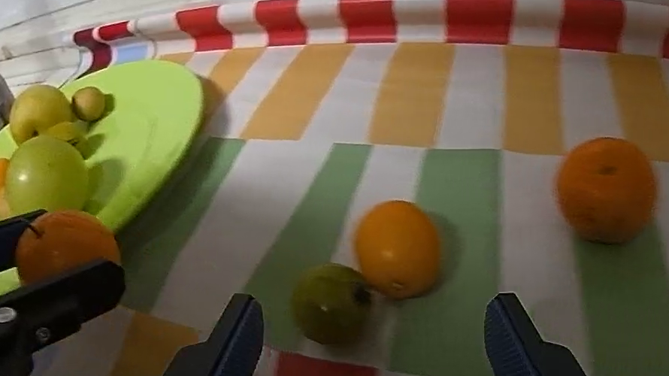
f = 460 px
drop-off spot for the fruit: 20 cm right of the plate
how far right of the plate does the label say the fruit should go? 20 cm
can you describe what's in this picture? a gripper is over a table with a colourful striped cloth, with some orange and green fruits lying on it and more fruit on a plate at the left.
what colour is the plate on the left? bright green
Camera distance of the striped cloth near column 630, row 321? 0.143 m
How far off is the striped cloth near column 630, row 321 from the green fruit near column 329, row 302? 0.107 m
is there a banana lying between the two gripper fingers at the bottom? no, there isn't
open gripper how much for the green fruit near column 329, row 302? 0.026 m
